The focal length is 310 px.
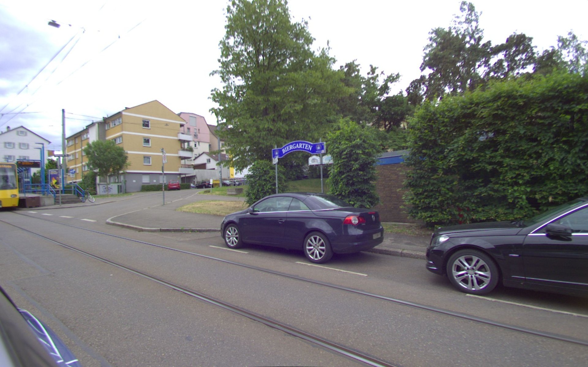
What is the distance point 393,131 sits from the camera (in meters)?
41.6

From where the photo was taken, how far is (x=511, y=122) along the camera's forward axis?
7.48 m

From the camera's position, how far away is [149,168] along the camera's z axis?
46.9 m

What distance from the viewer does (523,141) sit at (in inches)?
301

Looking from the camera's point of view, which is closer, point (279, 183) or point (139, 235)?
point (139, 235)

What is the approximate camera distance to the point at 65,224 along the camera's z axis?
13.5 meters

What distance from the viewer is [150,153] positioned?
47.2 metres

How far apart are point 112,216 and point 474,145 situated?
16.9 meters

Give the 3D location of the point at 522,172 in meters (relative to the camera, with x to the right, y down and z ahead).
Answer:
(5.43, -0.23, 7.13)

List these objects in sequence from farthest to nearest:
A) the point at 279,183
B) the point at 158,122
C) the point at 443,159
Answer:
the point at 158,122
the point at 279,183
the point at 443,159

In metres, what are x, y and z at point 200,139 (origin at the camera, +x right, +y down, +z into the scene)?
(-21.97, -10.38, 75.66)

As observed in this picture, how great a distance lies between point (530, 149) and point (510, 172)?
2.10 ft

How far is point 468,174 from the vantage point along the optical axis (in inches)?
351

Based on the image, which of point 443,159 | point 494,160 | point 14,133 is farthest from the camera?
point 14,133

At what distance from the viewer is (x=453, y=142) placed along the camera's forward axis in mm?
8715

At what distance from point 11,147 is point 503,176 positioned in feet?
286

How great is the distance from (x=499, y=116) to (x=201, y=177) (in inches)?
2364

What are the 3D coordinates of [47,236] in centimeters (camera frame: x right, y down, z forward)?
(-798, 174, 1010)

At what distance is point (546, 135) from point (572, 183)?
3.70 feet

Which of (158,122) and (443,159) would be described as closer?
(443,159)

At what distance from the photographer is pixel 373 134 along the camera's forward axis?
9.97 metres

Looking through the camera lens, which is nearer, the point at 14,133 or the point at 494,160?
the point at 494,160

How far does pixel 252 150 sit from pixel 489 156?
39.1 ft
